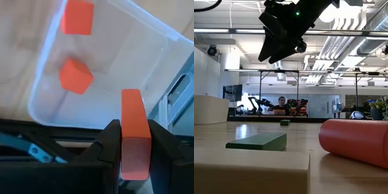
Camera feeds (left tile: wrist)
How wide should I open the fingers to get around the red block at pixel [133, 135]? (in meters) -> 0.014
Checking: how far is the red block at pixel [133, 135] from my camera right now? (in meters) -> 0.082
